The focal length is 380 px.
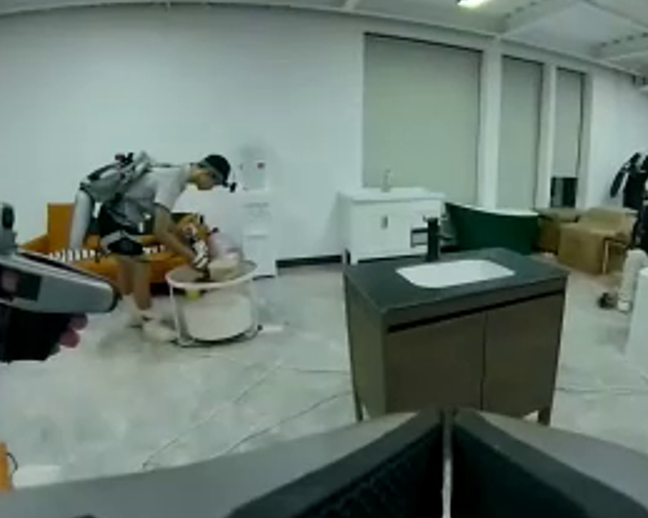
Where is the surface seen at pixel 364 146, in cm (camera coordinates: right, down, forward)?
(37.4, -115.4, 382.9)

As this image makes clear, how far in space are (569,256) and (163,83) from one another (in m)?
4.317

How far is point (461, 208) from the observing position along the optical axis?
3672 mm

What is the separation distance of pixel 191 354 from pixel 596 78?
5410 millimetres

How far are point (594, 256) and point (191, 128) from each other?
4042mm

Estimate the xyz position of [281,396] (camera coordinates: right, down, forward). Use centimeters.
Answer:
(-23.4, 68.9, 195.5)

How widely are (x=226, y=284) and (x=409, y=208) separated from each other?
6.424 ft

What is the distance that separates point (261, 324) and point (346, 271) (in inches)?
58.92

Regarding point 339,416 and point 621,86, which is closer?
point 339,416

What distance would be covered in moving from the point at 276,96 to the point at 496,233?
8.507 ft

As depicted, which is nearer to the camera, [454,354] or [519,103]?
[454,354]

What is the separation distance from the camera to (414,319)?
3.677 ft

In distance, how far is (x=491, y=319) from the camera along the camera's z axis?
1.193 meters

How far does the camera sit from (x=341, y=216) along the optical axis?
3.875m

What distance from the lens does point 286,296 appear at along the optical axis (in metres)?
3.285

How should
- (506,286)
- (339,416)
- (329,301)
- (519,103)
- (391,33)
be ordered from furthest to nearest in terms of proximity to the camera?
(519,103)
(391,33)
(329,301)
(339,416)
(506,286)

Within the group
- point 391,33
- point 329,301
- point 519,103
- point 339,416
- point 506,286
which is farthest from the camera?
point 519,103

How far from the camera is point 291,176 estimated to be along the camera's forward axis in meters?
3.772

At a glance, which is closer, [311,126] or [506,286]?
[506,286]

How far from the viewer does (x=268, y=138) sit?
364.9cm

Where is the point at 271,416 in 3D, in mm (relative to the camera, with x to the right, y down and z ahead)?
(-271, 735, 1813)

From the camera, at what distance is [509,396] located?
1302 millimetres

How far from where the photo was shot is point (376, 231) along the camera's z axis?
11.790 ft
